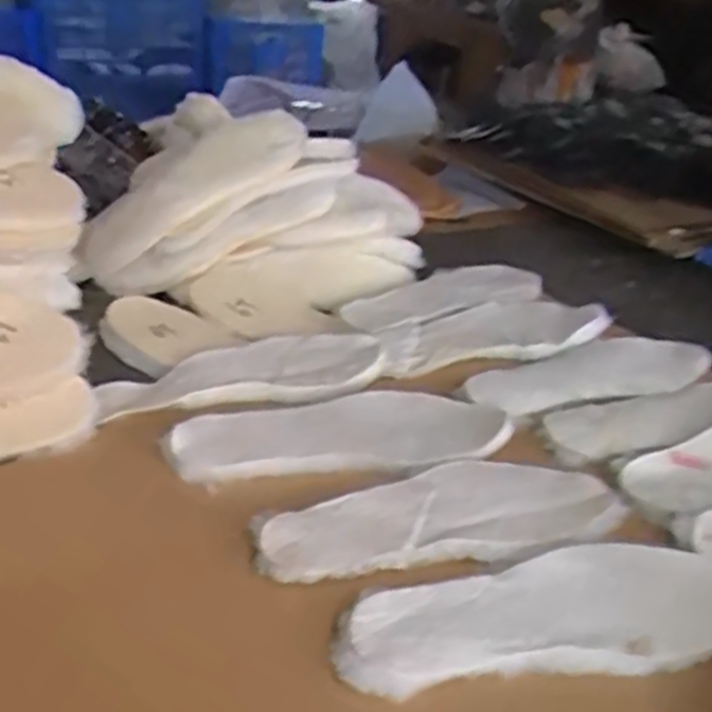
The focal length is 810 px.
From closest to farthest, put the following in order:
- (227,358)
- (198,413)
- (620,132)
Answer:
1. (198,413)
2. (227,358)
3. (620,132)

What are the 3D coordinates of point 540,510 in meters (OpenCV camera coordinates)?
(0.142, 0.118, 0.618)

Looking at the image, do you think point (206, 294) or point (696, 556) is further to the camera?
point (206, 294)

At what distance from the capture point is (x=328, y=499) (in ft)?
1.979

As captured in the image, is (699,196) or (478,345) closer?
(478,345)

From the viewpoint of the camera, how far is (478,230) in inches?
51.62

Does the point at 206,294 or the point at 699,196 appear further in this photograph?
the point at 699,196

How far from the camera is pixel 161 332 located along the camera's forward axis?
798 mm

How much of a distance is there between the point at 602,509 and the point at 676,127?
1269mm

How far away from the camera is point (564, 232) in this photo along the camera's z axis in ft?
4.251

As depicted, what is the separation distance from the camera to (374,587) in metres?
0.542

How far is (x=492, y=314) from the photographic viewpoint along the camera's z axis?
904 mm

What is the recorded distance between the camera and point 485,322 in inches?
34.55

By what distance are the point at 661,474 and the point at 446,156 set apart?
91.6cm

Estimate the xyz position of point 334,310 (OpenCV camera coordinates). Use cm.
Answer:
(-2.4, -5.1, 90.7)

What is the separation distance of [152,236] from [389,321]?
0.906ft

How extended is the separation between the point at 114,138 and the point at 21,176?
0.432 metres

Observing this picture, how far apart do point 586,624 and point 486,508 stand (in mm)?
115

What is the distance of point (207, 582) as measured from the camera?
55.6cm

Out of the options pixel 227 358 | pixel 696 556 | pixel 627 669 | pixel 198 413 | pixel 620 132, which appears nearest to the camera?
pixel 627 669

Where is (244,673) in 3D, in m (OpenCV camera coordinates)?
(-0.071, 0.201, 0.519)

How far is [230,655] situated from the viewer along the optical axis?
1.714ft

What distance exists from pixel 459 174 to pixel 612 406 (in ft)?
2.589
